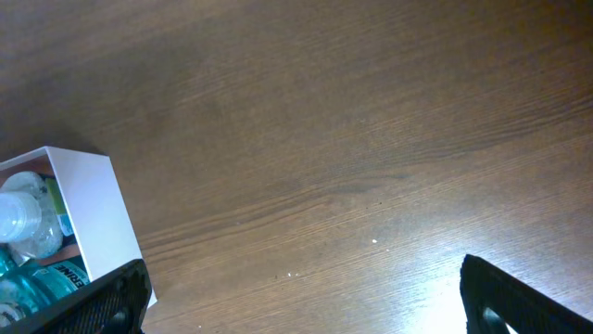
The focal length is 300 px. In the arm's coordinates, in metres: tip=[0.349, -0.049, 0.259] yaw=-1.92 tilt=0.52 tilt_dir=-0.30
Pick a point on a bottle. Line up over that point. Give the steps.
Bottle: at (31, 232)
Going straight down, the gripper lands at: (301, 216)
Error right in the picture ≈ -0.232 m
Error up in the picture ≈ -0.008 m
Picture right, in the arm's axes = (cos(yaw), sin(yaw)) = (cos(-1.92), sin(-1.92)) = (-0.342, -0.940)
Picture up, in the arm's axes = (-sin(yaw), cos(yaw)) = (0.940, -0.342)
Move = error right × picture right + error up × picture up = -0.232 × (-0.342, -0.940) + (-0.008) × (0.940, -0.342) = (0.072, 0.221) m
Target = tip + move = (0.349, -0.049) + (0.072, 0.221) = (0.421, 0.172) m
Length of the move = √(0.072² + 0.221²) = 0.232 m
Lined up already (within 0.02 m)? 0.232 ≥ 0.02, so no
